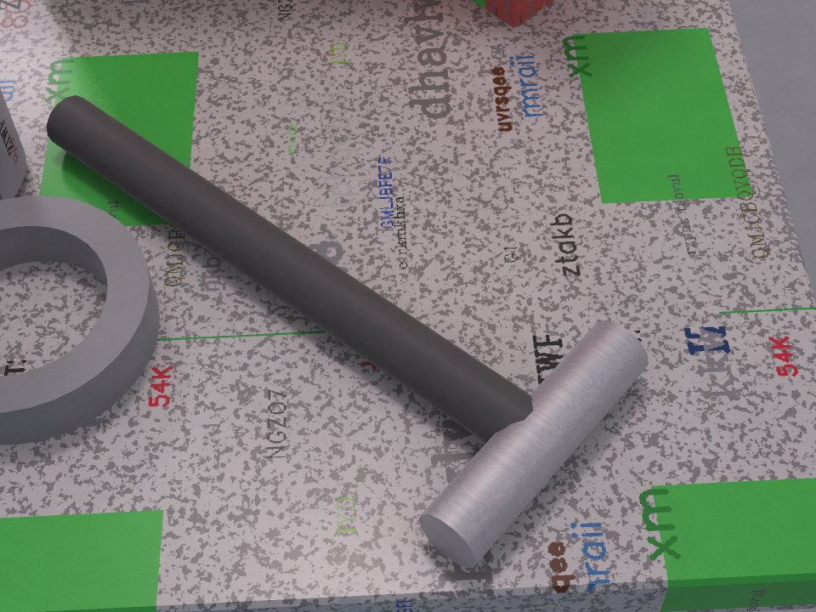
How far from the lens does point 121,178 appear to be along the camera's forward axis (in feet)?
1.864

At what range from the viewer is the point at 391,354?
50.5 cm

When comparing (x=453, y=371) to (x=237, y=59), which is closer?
(x=453, y=371)

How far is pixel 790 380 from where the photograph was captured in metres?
0.519

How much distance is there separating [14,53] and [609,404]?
35.2cm

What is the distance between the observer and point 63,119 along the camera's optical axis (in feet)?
1.911

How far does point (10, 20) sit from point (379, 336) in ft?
0.953

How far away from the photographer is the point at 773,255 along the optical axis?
1.828 feet

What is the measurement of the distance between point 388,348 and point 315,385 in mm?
37

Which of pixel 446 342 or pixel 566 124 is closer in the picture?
pixel 446 342

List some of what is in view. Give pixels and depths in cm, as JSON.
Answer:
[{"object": "hammer", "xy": [382, 337], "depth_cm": 50.7}]

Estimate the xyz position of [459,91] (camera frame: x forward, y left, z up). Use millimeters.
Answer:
(621, -25, 104)

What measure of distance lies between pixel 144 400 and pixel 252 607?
0.332ft

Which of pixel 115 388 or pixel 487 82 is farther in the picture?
pixel 487 82

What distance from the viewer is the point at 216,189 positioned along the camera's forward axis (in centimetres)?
55.5

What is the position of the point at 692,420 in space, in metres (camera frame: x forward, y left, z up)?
(0.509, -0.112, -0.045)

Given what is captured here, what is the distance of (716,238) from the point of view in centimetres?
56.3

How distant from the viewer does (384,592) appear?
0.469 meters
